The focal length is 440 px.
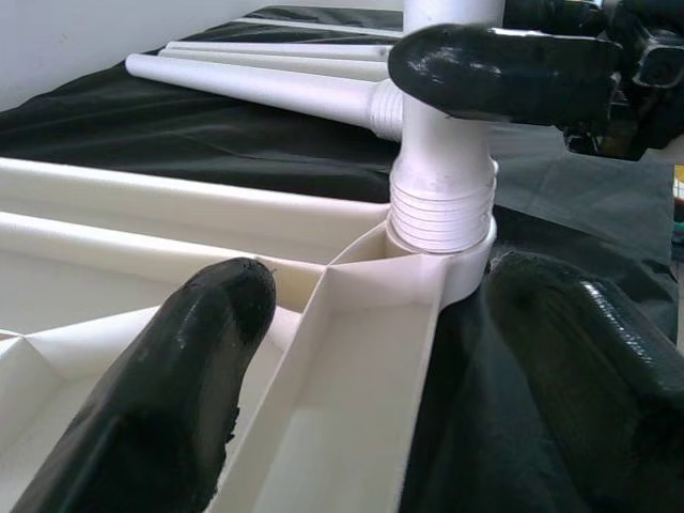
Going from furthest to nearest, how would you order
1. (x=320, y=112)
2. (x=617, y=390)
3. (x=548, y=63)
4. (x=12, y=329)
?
(x=320, y=112)
(x=12, y=329)
(x=548, y=63)
(x=617, y=390)

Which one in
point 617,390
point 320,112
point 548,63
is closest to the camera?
point 617,390

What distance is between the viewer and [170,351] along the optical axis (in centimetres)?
6.3

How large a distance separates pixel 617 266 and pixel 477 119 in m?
0.175

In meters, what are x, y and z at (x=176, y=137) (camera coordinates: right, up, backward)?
(-0.162, 0.110, -0.411)

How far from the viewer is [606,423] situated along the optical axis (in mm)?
64

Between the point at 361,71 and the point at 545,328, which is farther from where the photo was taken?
the point at 361,71

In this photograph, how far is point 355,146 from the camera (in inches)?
14.22

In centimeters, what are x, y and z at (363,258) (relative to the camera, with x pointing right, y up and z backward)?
(0.8, -0.2, -22.5)

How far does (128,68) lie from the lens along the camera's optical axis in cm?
53.6

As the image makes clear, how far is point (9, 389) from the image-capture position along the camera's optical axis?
0.178 m

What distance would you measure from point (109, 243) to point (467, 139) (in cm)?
19.0

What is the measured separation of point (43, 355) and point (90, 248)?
71 millimetres

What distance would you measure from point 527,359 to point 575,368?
15 millimetres

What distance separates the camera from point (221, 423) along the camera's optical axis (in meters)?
0.072

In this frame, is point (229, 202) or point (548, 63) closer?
point (548, 63)

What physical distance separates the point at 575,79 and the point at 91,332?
20.4 cm

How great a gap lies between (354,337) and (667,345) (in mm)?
147

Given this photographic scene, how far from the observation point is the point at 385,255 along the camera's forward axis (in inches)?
9.16

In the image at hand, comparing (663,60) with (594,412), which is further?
(663,60)

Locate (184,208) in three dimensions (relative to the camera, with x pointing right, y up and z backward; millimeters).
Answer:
(-103, 28, -273)

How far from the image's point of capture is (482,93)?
13.2 cm

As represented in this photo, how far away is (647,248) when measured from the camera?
0.900 feet
